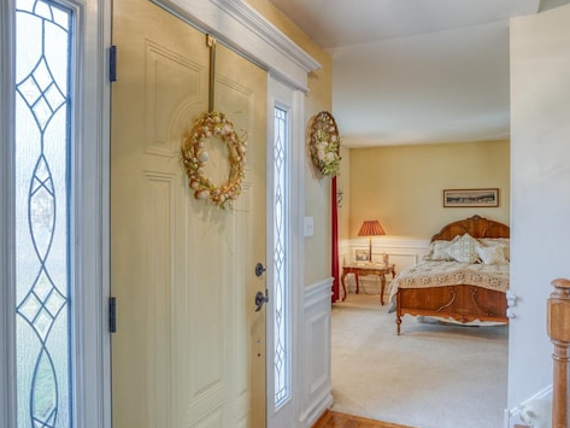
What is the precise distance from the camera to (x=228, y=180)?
5.71ft

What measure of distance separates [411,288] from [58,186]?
3.88m

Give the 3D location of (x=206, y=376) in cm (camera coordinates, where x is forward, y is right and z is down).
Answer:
(164, -31, 66)

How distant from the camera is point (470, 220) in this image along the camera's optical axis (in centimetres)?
590

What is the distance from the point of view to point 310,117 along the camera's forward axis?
251cm

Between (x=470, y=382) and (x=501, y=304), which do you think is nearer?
(x=470, y=382)

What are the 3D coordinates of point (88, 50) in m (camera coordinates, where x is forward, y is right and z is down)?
(1.18, -0.55, -0.46)

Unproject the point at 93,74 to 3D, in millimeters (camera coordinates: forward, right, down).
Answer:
(1195, -541, -396)

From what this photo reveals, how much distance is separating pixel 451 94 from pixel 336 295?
340 centimetres

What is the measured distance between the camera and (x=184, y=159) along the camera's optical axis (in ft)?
4.97

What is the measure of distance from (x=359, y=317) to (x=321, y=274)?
269 cm

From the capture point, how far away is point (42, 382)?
3.59ft

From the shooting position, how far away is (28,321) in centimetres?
106

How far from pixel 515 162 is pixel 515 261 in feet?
1.80

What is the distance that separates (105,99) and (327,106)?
175 centimetres

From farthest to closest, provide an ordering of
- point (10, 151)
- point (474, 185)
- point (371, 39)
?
point (474, 185) → point (371, 39) → point (10, 151)

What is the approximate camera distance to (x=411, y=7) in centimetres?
208

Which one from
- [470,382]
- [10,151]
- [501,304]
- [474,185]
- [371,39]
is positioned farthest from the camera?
[474,185]

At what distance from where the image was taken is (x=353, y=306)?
570 centimetres

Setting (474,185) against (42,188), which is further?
(474,185)

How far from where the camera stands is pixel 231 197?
67.6 inches

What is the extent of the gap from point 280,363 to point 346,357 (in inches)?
65.9
